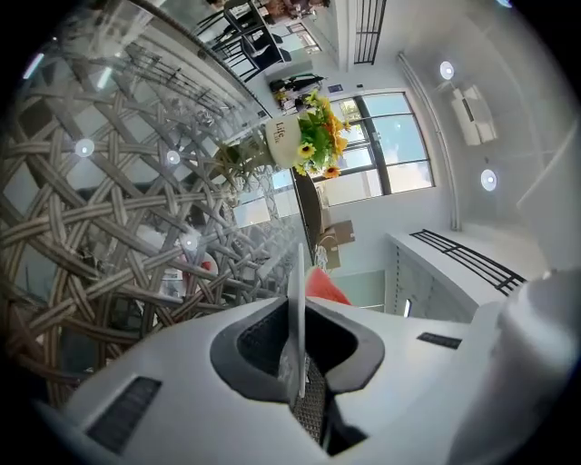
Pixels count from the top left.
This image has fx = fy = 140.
The distance between the lens and point (354, 195) is 3.97 m.
When point (289, 204) and point (285, 124) are compared by distance to the camera, the closer is point (285, 124).
Taking depth into account, point (369, 235) and point (354, 195) are 1.31 m apart.
Point (374, 264) is at a depth of 3.91 m.
Looking at point (241, 256) and point (369, 235), the camera sits closer to point (241, 256).
Point (376, 280) has a depth from the camera of 3.97 m.
From point (285, 124) to point (374, 264) it is 4.69 m.
Going straight from point (289, 204) to point (376, 280) covers 4.86 m.
